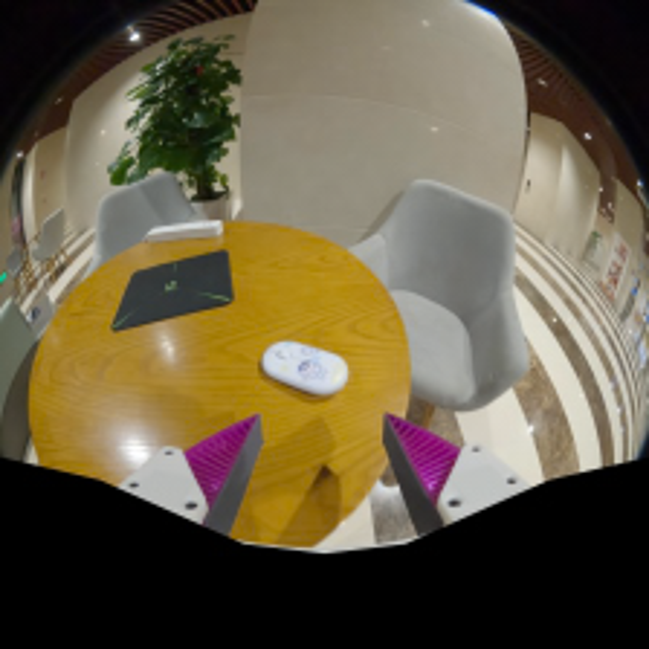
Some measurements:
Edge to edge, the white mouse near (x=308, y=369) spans 2.1 in.
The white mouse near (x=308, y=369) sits 11.4 in from the camera.
